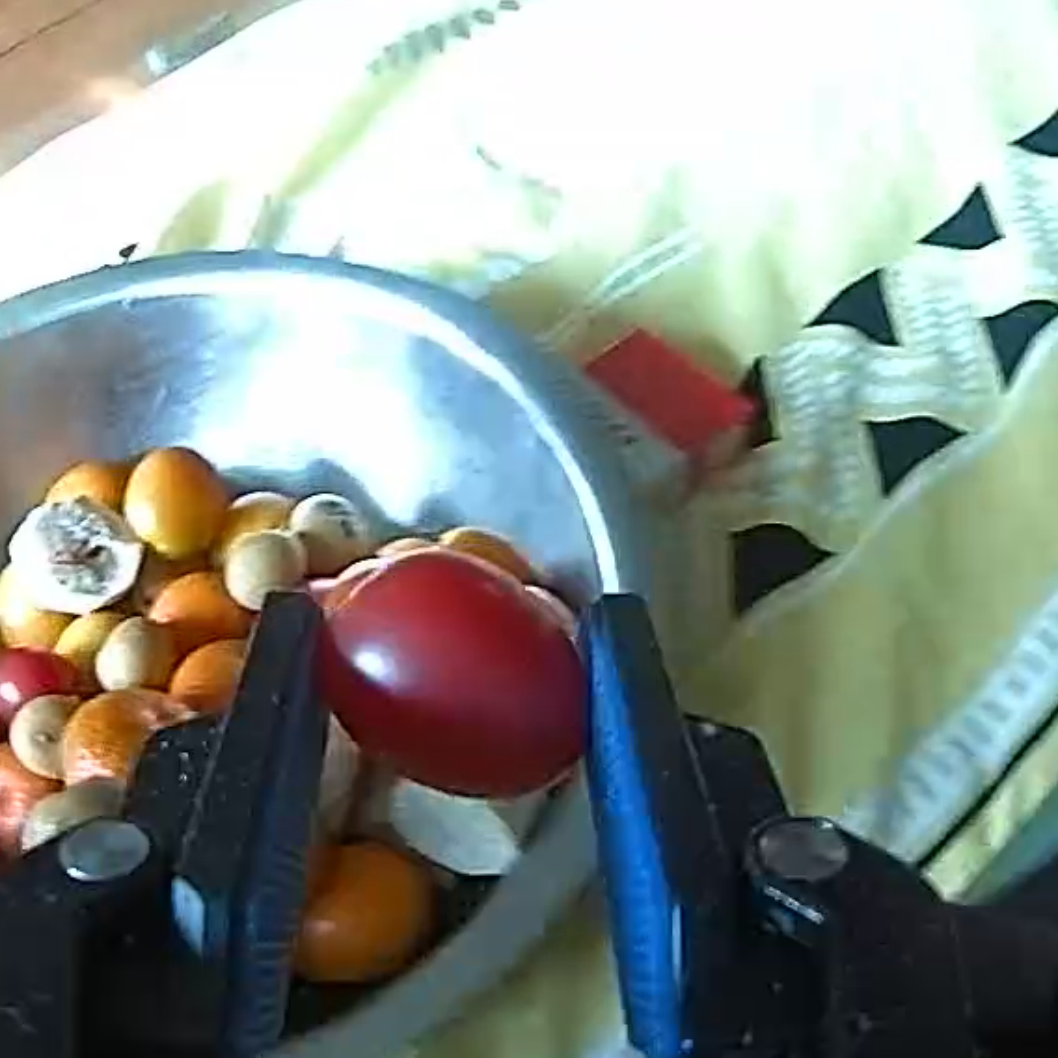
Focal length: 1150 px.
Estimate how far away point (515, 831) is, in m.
0.25
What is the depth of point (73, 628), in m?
0.33
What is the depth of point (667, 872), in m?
0.08
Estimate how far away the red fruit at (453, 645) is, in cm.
12.1
